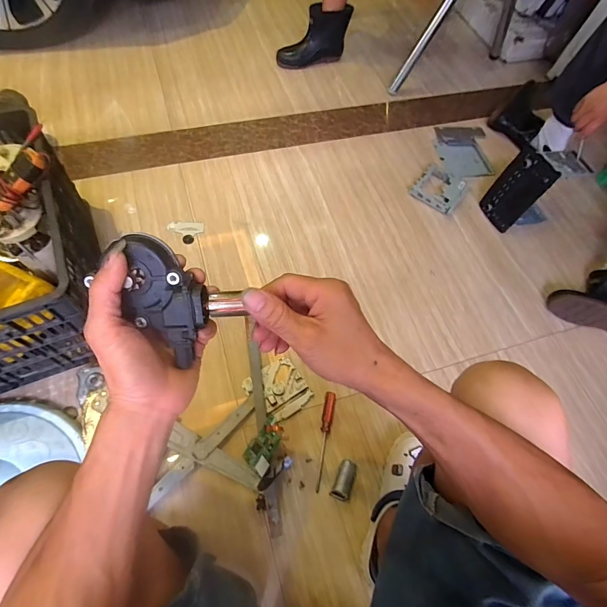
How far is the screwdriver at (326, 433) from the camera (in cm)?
72.8
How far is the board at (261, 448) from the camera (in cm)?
71.5
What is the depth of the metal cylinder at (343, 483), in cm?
71.2
